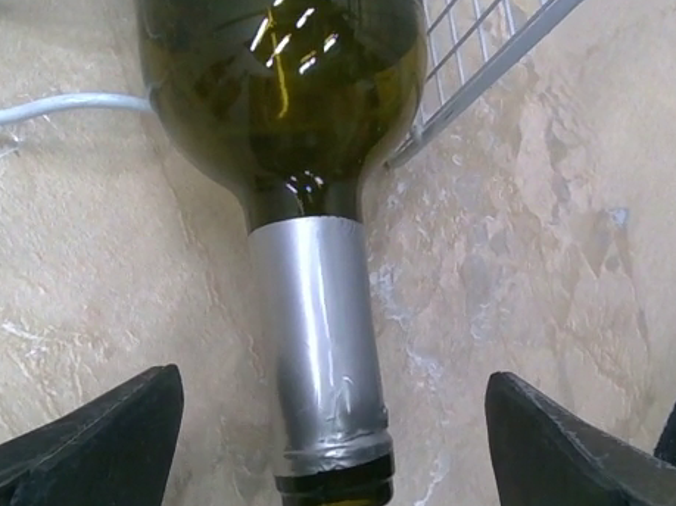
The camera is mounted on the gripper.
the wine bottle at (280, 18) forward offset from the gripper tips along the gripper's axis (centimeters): 5.3
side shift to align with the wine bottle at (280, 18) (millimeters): left 11
